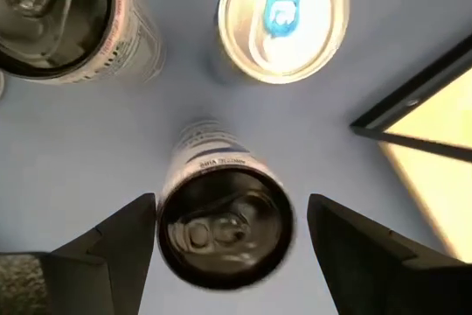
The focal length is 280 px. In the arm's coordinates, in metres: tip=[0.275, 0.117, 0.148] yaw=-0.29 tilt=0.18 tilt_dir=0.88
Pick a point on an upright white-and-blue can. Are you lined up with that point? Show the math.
Upright white-and-blue can: pixel (227, 229)
Going straight down, the gripper lands at: (235, 207)
Gap right in the picture ≈ -0.003 m
Gap up in the picture ≈ -0.008 m
Picture right, in the arm's axes = (cos(yaw), sin(yaw)) = (cos(-0.29), sin(-0.29)) = (0.958, -0.286)
Picture up, in the arm's axes = (-sin(yaw), cos(yaw)) = (0.286, 0.958)
Move = gap right * picture right + gap up * picture up = -0.003 * (0.958, -0.286) + (-0.008) * (0.286, 0.958) = (-0.005, -0.007) m
Goal = tip + move = (0.275, 0.117) + (-0.005, -0.007) = (0.270, 0.110) m
Length of the move = sqrt((-0.005)^2 + (-0.007)^2) = 0.009 m
Lined up (within 0.02 m)? 0.009 < 0.02, so yes
